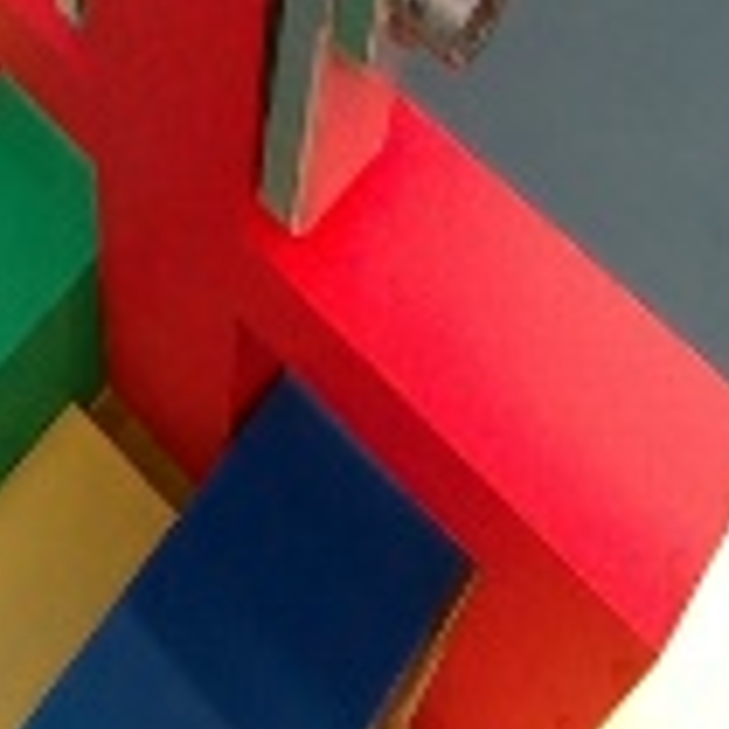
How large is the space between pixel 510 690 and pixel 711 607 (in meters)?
0.066

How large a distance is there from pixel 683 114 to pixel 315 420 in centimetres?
20.5

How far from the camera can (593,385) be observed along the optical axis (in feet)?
0.477

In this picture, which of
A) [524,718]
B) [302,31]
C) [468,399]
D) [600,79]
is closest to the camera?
[302,31]

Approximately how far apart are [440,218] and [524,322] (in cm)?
1.5

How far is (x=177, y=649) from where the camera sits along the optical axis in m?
0.159

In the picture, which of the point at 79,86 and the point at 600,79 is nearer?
the point at 79,86

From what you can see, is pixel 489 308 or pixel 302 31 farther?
pixel 489 308

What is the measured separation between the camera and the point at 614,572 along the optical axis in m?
0.136

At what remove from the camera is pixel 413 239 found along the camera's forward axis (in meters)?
0.150

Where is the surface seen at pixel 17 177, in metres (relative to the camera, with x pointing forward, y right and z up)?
(0.190, -0.063, 0.026)

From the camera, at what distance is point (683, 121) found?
0.345 m

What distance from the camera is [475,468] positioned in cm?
13.9

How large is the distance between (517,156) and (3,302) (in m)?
0.186

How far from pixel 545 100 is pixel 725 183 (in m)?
0.053

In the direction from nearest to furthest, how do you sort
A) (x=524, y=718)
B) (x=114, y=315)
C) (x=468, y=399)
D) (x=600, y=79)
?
(x=468, y=399) < (x=524, y=718) < (x=114, y=315) < (x=600, y=79)

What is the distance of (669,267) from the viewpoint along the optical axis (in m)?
0.319

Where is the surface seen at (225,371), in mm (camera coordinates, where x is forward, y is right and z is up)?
(176, -23, -1)

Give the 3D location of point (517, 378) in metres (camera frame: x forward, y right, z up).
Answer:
(0.144, 0.019, -0.001)

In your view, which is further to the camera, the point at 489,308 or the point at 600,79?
the point at 600,79

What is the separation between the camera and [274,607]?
0.165 m

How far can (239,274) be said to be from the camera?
0.153m

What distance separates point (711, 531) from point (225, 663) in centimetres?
6.6
